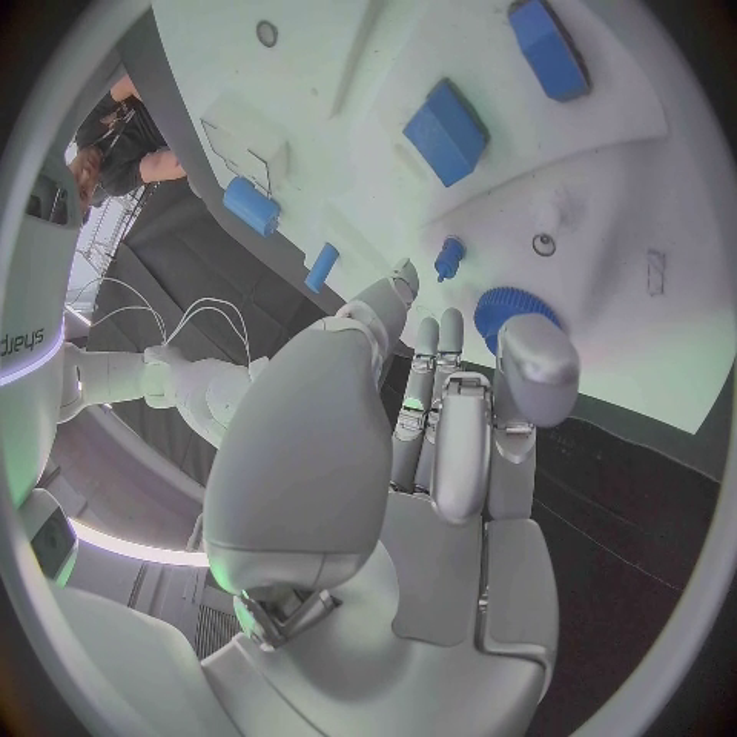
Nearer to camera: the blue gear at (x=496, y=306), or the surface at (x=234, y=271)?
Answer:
The blue gear at (x=496, y=306) is in front.
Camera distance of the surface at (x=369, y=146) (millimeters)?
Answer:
About 79 mm.
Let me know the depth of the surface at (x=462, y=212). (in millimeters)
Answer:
Close to 87 mm.
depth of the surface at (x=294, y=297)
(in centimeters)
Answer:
Its depth is about 115.4 cm.
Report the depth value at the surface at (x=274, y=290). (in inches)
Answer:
Approximately 43.7 in.
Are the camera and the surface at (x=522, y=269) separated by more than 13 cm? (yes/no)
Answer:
No
